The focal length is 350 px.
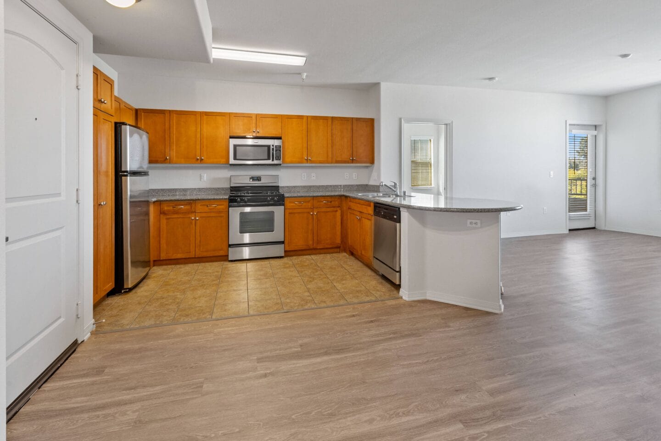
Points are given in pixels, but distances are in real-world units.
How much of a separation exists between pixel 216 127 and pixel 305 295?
2.95 meters

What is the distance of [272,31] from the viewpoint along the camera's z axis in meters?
3.49

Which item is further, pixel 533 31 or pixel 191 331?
pixel 533 31

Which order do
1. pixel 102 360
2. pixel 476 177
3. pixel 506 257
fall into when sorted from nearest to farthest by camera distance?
pixel 102 360, pixel 506 257, pixel 476 177

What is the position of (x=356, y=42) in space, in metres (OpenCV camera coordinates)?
(0.28, -1.93, 3.76)

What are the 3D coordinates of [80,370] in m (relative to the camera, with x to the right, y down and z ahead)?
(-1.47, 0.88, 2.03)

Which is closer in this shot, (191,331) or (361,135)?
(191,331)

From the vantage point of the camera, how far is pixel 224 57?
4.04 meters

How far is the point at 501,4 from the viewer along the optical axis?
9.77 ft

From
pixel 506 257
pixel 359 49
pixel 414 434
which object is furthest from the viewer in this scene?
pixel 506 257

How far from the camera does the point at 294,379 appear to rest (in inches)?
76.4

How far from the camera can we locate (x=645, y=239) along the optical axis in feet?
19.1

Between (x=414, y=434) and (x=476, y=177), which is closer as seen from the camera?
(x=414, y=434)

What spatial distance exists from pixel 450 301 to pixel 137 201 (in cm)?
330

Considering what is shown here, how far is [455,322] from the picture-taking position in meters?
2.70

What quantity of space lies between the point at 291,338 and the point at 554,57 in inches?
183

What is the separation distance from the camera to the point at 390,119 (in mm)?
5359

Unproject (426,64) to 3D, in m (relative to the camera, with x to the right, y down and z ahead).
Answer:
(1.25, -2.03, 4.50)

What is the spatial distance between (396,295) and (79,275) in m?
2.59

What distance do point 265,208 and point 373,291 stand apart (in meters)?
2.16

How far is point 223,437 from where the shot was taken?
149 centimetres

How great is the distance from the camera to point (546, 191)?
6434 mm

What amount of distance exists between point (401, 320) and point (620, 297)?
2137 millimetres
